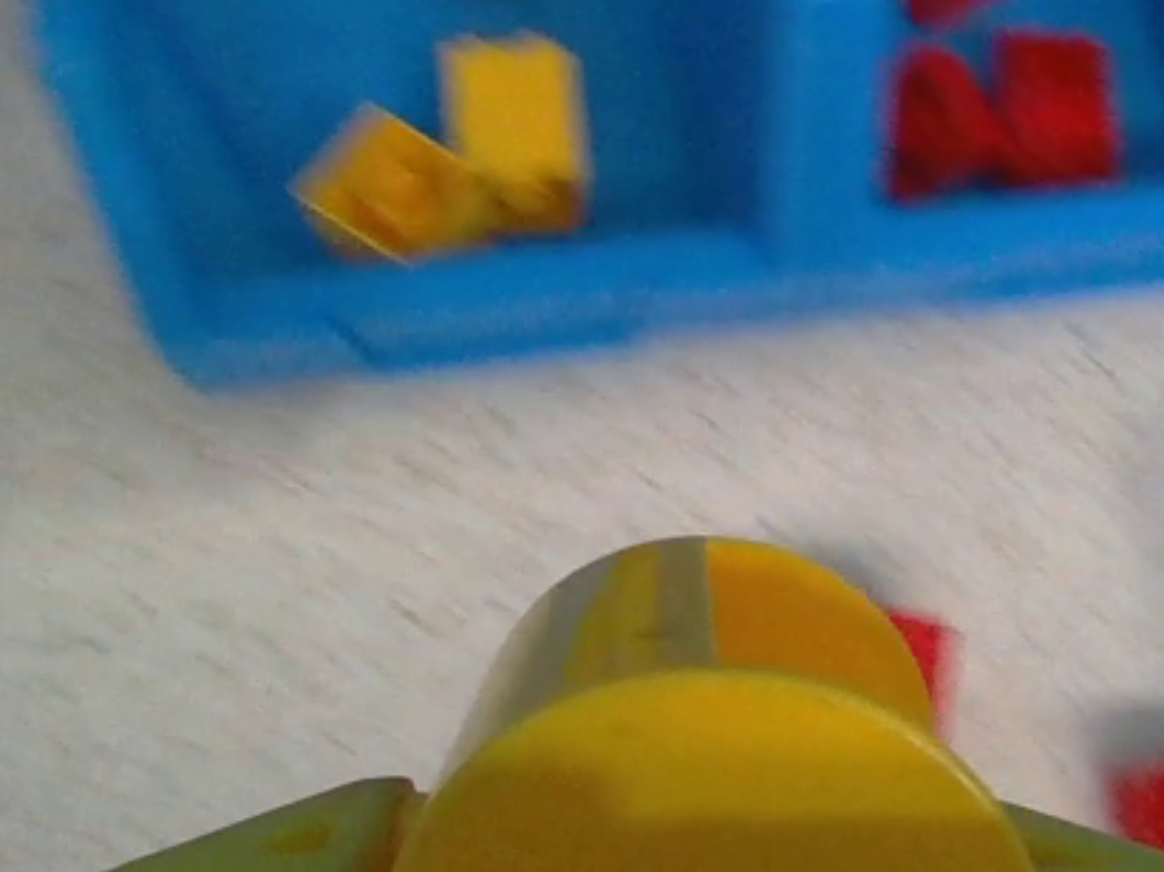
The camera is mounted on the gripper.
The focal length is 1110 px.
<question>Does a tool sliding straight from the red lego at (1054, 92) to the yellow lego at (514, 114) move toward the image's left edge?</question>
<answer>Yes.</answer>
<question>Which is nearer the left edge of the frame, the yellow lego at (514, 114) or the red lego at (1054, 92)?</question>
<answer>The yellow lego.</answer>
